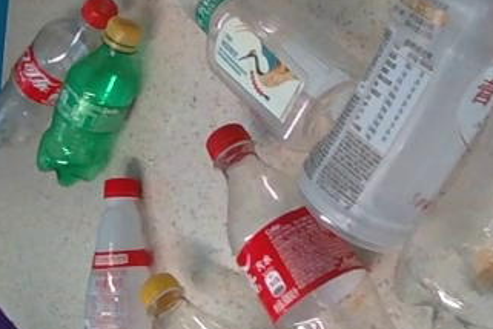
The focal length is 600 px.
Would the white-capped bottle at (476, 3) be right of centre in a horizontally flipped copy of this image?
no
A person stands in front of the camera, facing it. Which of their hands, right or left, is nearer to the green bottle at (100, 88)?
right
If the robot kept only the left half of the image, would the white-capped bottle at (476, 3) still be visible?
no
Starting from the centre of the picture, which direction leads away from the green bottle at (100, 88), left or right?
right
Which of the white-capped bottle at (476, 3) or the green bottle at (100, 88) could the wrist camera touch with a shorter straight move?
the white-capped bottle
